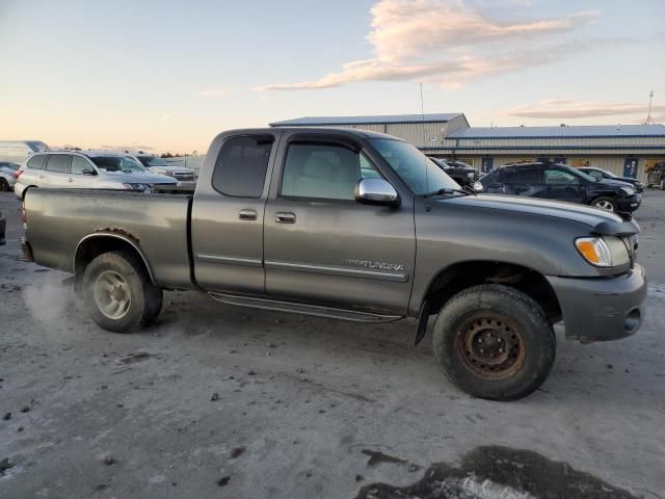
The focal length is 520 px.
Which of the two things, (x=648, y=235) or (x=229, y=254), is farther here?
(x=648, y=235)

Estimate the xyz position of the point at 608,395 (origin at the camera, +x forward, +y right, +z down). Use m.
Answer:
(3.77, 2.00, 1.06)

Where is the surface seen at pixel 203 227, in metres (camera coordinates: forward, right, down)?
(4.45, -1.11, -0.19)

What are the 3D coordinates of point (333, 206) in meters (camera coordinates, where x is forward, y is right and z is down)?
(4.01, 0.00, -0.33)

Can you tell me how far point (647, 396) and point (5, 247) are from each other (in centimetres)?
1028

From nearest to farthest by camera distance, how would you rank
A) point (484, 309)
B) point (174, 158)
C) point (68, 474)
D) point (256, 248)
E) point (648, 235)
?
1. point (68, 474)
2. point (484, 309)
3. point (256, 248)
4. point (648, 235)
5. point (174, 158)

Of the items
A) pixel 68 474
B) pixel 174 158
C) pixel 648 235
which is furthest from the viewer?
pixel 174 158

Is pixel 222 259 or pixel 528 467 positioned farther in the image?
pixel 222 259

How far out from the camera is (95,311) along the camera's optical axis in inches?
199

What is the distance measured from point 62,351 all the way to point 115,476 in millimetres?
2149

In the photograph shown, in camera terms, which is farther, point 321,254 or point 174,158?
point 174,158

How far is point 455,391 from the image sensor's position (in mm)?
3818

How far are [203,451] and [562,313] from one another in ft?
7.98

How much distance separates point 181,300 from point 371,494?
4117mm

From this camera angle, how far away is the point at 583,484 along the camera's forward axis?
2682 millimetres

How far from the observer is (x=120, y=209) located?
4832 mm

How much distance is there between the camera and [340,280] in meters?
4.01

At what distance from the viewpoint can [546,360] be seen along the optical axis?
349 centimetres

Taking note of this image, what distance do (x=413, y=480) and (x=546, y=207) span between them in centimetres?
221

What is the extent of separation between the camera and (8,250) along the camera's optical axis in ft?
30.9

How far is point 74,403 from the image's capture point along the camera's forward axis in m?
3.53

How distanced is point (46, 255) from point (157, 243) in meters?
1.48

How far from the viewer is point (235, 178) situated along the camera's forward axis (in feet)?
14.6
